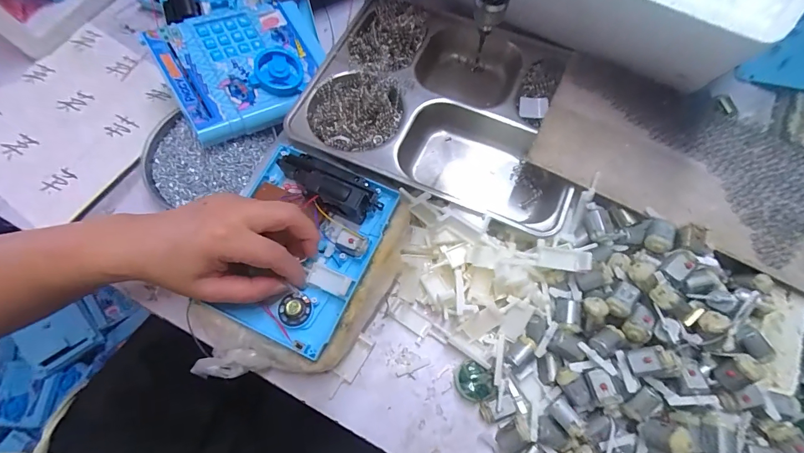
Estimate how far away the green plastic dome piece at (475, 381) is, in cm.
32.8
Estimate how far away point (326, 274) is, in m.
0.319
